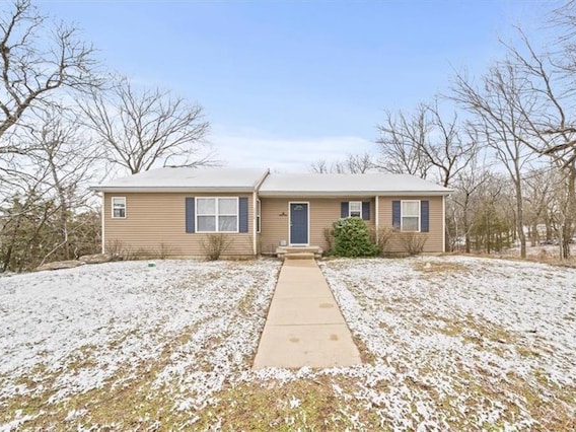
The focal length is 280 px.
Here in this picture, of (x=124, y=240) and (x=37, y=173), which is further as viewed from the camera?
(x=124, y=240)

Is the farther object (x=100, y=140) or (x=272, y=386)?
(x=100, y=140)

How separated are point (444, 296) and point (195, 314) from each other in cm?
426

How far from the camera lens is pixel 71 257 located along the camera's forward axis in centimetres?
1182

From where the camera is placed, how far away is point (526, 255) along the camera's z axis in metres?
15.1

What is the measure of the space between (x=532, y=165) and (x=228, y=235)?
13393 millimetres

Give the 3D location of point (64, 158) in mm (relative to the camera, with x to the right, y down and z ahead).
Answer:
(-7257, -1861, 9073)

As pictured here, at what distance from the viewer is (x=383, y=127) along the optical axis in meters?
19.7

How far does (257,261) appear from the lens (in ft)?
30.9

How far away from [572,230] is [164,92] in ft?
91.4

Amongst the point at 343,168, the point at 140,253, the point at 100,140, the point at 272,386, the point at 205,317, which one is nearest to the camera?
the point at 272,386

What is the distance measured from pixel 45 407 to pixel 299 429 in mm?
2015

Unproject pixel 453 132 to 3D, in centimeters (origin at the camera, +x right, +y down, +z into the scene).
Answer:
(998, -504, 1699)

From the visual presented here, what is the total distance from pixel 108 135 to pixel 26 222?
35.0 feet

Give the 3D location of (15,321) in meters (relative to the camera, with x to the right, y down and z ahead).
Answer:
(-3.80, 1.48, 3.89)

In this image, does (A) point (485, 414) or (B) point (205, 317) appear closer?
(A) point (485, 414)

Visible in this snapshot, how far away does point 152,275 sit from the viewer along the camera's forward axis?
674 centimetres

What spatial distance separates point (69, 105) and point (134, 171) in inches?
433

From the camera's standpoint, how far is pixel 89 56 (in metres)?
10.0

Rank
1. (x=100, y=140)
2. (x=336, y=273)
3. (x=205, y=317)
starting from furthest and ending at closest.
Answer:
(x=100, y=140)
(x=336, y=273)
(x=205, y=317)

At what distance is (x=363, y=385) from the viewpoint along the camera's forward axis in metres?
2.42

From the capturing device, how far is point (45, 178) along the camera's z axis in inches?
330

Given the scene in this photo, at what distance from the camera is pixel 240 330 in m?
3.67
